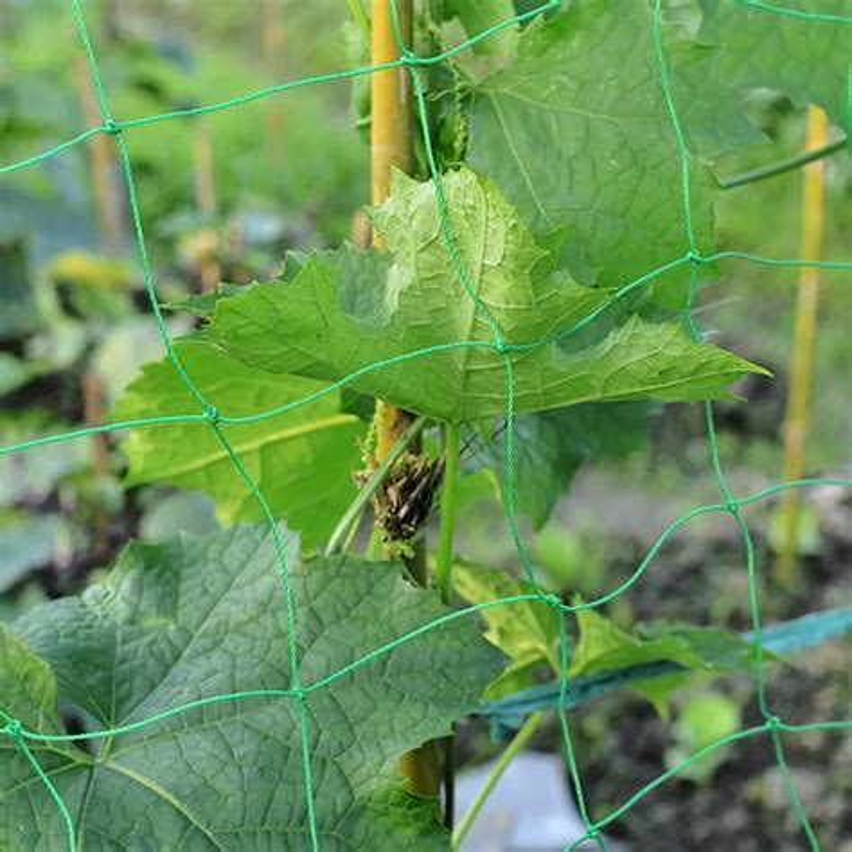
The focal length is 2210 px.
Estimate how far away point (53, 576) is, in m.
1.357
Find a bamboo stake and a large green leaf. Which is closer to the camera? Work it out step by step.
Bamboo stake: pixel (804, 347), depth ~ 164.6 cm
Large green leaf: pixel (441, 310), depth ~ 73.5 cm
Depths: 73.5 < 164.6
Closer: large green leaf
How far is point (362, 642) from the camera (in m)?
0.760
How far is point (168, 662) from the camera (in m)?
0.777
